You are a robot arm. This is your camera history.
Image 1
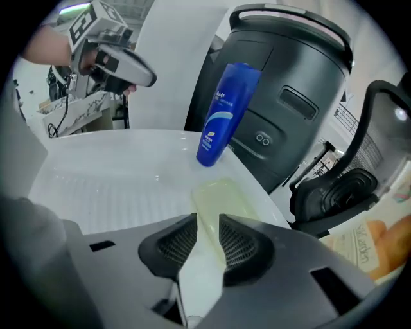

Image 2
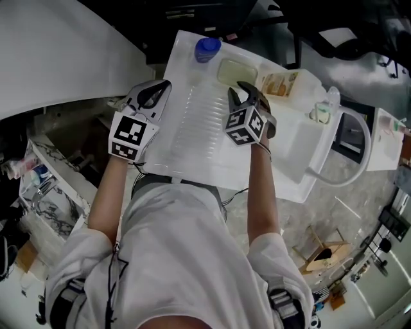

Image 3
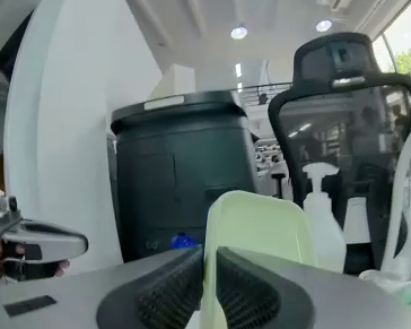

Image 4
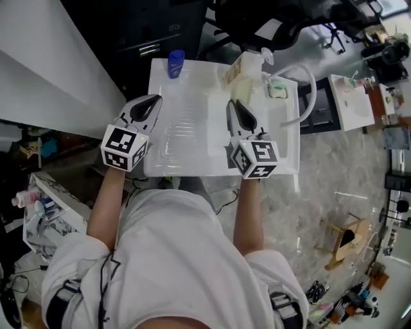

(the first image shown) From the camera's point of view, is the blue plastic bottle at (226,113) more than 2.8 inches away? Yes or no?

Yes.

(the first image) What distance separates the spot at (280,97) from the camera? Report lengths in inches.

The spot at (280,97) has a depth from the camera of 8.6 inches.

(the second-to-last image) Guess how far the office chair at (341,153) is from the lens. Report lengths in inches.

The office chair at (341,153) lies at roughly 19.0 inches from the camera.

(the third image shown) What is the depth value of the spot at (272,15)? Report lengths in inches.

The spot at (272,15) appears at a camera distance of 167.3 inches.

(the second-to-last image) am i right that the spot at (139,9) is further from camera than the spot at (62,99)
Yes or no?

Yes.

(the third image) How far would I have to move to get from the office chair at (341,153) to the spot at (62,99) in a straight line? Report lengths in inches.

The Euclidean distance from the office chair at (341,153) to the spot at (62,99) measures 33.9 inches.

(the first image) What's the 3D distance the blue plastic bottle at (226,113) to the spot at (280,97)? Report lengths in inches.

The segment joining the blue plastic bottle at (226,113) and the spot at (280,97) has a length of 9.9 inches.

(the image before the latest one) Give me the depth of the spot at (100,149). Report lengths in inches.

From the look of it, the spot at (100,149) is 19.7 inches from the camera.

